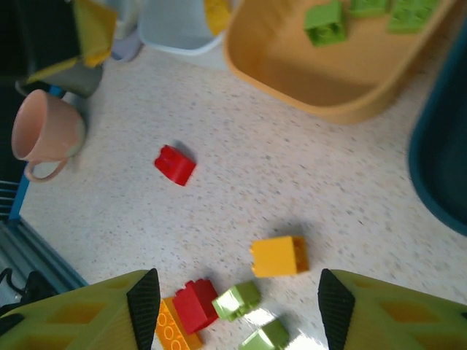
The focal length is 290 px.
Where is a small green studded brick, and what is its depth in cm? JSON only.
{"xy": [325, 25], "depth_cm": 25.4}
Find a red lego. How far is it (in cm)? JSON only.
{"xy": [197, 313], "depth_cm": 27.4}
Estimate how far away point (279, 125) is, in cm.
29.6
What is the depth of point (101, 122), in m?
0.481
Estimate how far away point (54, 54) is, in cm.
19.2
